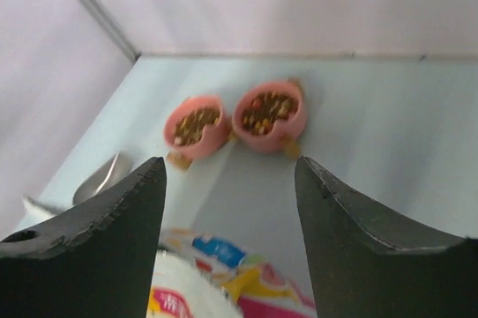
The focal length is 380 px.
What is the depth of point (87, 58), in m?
1.01
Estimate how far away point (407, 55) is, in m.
0.67
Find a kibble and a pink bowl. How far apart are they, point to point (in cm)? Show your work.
Kibble: pixel (205, 115), depth: about 73.9 cm
Pink bowl: pixel (289, 128), depth: about 60.7 cm
Difference across the image: about 14.4 cm
Depth difference = 73.9 - 60.7 = 13.2 cm
Straight-line distance = sqrt(difference across the image^2 + depth difference^2) = sqrt(14.4^2 + 13.2^2) = 19.5 cm
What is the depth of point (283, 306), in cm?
35.1
